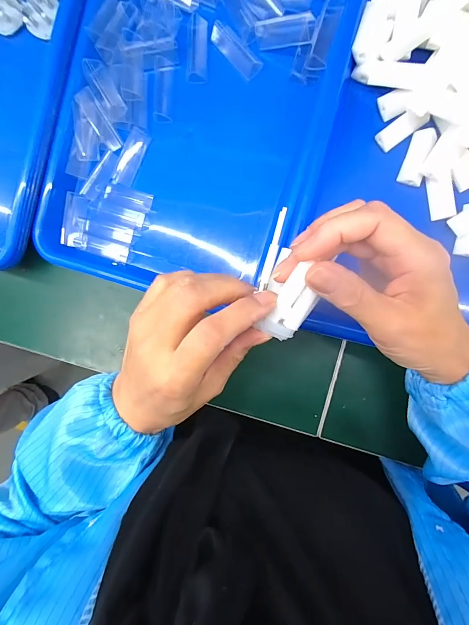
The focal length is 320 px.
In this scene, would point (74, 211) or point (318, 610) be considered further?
point (74, 211)

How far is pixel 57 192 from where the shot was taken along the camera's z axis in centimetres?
32.8

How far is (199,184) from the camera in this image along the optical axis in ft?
1.101

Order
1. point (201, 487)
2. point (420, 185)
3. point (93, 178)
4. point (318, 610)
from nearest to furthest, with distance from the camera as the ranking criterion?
point (318, 610)
point (201, 487)
point (420, 185)
point (93, 178)

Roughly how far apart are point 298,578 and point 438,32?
402 mm

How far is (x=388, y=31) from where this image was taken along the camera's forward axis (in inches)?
11.11

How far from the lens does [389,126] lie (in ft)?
0.957

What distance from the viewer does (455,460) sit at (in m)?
0.228

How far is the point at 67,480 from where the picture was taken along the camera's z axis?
0.748 ft

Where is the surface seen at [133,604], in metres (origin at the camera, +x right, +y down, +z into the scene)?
(-0.043, 0.125, 0.139)

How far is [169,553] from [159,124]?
13.99 inches

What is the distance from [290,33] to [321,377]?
0.324 m

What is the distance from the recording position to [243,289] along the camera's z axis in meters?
0.202

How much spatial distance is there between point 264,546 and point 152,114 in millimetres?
372

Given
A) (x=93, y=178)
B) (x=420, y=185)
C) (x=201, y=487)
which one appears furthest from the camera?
(x=93, y=178)

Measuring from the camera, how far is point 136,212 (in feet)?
1.116

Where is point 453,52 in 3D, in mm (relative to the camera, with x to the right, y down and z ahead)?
(180, -214, 268)

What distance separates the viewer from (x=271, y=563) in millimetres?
167

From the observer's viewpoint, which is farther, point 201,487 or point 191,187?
point 191,187

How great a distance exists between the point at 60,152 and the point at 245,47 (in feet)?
0.679

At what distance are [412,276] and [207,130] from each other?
0.836 ft

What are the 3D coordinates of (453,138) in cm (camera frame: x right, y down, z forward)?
(18.6, -14.8, 27.7)

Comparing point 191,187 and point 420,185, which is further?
point 191,187
